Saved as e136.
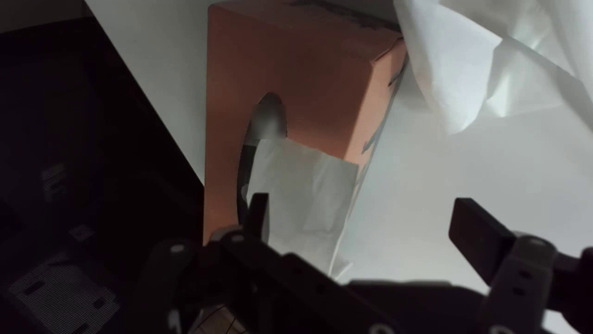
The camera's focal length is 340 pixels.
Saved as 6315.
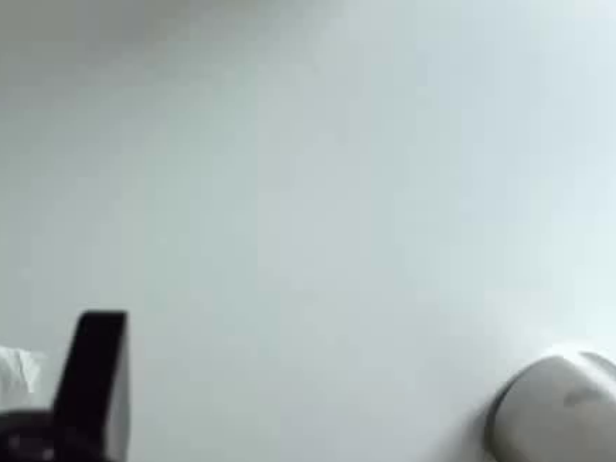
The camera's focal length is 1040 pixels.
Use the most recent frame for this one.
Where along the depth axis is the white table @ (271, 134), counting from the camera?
55.7cm.
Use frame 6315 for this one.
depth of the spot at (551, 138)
62.0cm.
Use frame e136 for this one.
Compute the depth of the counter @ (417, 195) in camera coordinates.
34.7cm.
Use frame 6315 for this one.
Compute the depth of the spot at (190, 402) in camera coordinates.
59.3cm.
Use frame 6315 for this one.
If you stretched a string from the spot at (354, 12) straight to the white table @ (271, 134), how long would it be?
7.8cm.
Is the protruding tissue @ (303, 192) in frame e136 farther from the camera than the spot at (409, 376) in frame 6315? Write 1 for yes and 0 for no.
0
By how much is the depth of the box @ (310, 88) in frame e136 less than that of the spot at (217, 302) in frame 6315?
36.6cm.
